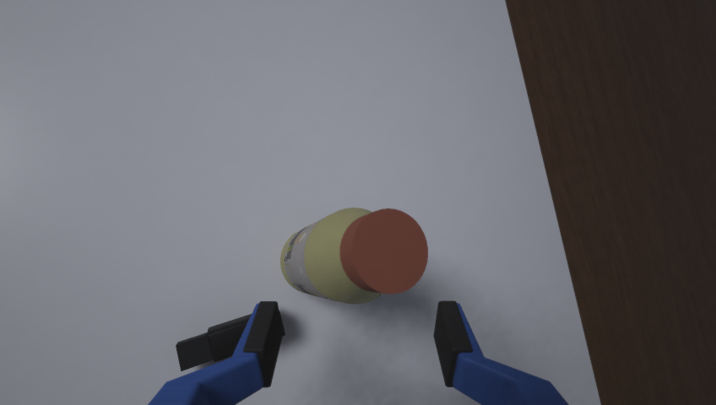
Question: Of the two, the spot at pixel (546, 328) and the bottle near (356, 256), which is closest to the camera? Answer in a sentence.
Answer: Pretty sure it's the bottle near (356, 256).

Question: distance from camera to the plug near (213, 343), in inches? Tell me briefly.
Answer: Depth: 7.0 inches.

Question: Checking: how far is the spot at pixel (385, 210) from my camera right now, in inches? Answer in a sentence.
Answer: It's roughly 4.9 inches from the lens.

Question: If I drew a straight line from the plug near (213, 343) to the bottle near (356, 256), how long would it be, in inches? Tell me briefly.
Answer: About 4.3 inches apart.

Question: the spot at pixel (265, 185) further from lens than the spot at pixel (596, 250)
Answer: No

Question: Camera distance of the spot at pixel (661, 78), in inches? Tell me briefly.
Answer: Looks like 79.0 inches.

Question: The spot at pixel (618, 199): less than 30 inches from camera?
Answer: No

